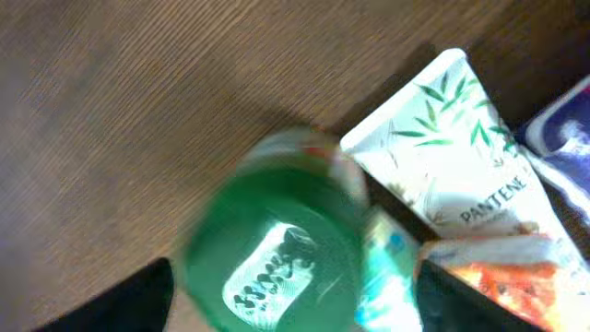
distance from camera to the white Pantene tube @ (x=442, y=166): 15.2cm.
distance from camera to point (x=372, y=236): 14.9cm.
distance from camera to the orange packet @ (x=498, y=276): 13.2cm.
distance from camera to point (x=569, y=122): 12.0cm.
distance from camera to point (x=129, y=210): 20.4cm.
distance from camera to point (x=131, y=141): 19.8cm.
